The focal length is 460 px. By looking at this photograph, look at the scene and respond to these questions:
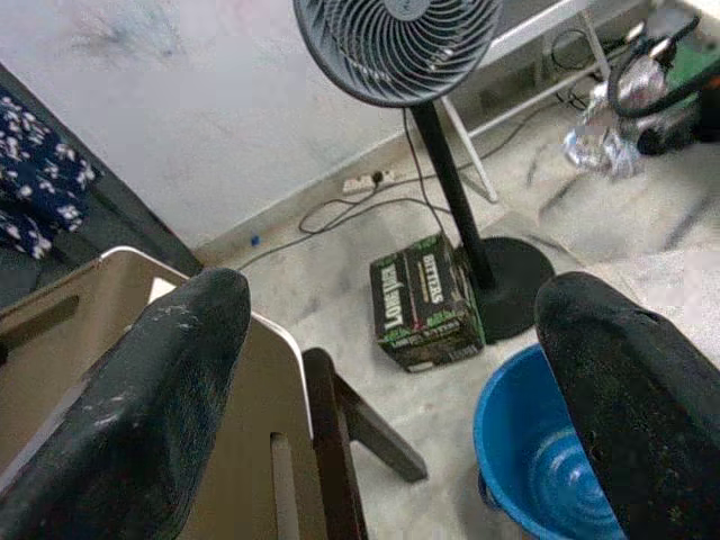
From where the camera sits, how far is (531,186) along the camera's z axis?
114.6cm

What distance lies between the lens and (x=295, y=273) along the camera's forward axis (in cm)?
131.3

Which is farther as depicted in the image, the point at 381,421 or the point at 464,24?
the point at 381,421

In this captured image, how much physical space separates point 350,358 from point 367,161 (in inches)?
26.27

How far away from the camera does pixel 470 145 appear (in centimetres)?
112.8

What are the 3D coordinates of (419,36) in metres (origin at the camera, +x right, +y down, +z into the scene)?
(0.067, -0.284, 0.549)

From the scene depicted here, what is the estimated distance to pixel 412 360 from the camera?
93.3 cm

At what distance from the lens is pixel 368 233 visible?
1294mm

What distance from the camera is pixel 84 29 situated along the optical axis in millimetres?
1081

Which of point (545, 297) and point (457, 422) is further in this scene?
point (457, 422)

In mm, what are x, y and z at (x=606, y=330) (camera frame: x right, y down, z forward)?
(40, 10, 74)

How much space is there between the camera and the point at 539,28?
37.45 inches

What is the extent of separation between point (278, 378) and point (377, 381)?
0.62 m

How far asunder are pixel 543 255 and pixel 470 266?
0.561 ft

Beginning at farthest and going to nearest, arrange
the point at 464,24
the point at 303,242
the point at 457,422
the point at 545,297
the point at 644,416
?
the point at 303,242, the point at 457,422, the point at 464,24, the point at 545,297, the point at 644,416

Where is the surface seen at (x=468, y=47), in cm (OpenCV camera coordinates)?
(12.9, -27.5, 55.8)

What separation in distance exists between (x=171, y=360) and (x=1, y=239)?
3.231 feet

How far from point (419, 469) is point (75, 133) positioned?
1.19 meters

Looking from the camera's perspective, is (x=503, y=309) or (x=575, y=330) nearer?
(x=575, y=330)

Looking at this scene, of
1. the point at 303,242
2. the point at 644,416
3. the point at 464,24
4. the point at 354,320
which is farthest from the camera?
the point at 303,242

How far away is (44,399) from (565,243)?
0.98 metres

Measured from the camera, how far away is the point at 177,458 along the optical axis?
66 mm

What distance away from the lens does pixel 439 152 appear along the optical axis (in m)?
0.78
